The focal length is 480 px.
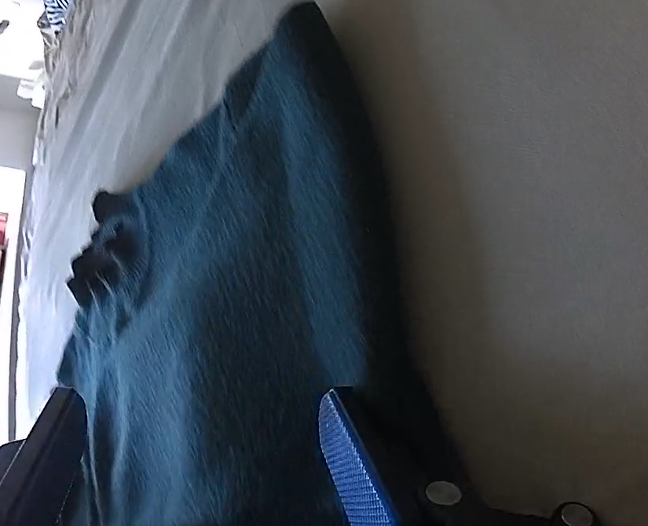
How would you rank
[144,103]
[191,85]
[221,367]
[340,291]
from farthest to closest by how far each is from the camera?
1. [144,103]
2. [191,85]
3. [221,367]
4. [340,291]

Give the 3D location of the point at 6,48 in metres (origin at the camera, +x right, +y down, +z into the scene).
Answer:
(-1.387, -1.026, 1.729)

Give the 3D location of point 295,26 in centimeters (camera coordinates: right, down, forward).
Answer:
(-0.6, -8.5, 16.2)

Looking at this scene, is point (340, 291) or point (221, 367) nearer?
point (340, 291)

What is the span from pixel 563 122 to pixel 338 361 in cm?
8.5

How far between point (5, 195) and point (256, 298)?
97.37 inches

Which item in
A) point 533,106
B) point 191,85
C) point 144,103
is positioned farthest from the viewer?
point 144,103

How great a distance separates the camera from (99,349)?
1.095 ft

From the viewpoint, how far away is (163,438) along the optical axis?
204 mm

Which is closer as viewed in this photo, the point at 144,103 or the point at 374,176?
the point at 374,176

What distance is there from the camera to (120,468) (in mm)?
248

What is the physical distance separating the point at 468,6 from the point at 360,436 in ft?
0.371

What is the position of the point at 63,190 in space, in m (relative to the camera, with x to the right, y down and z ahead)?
(-0.369, -0.109, 0.623)

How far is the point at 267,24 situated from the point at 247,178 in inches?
3.24

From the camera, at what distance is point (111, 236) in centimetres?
33.4

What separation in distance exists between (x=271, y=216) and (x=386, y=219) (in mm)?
48

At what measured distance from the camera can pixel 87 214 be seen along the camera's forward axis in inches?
17.94

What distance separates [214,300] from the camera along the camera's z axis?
0.613ft

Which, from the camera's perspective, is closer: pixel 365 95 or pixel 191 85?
pixel 365 95

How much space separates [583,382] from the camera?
0.087 m

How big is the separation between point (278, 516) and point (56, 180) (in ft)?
2.398

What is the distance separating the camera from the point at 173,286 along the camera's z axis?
0.230 meters

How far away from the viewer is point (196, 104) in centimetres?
25.8
